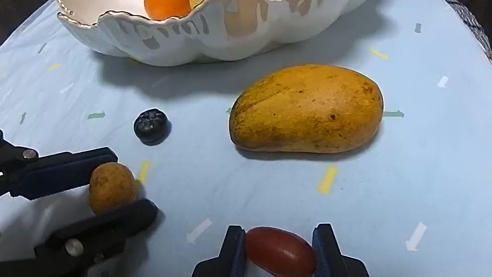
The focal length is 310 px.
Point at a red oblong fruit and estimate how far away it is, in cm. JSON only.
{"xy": [280, 252], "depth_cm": 11.4}
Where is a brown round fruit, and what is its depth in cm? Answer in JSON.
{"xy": [112, 184], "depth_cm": 13.1}
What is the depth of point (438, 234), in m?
0.123
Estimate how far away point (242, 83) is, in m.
0.196
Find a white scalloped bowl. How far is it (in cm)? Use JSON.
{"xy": [236, 24], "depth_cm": 15.0}
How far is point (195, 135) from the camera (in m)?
0.172
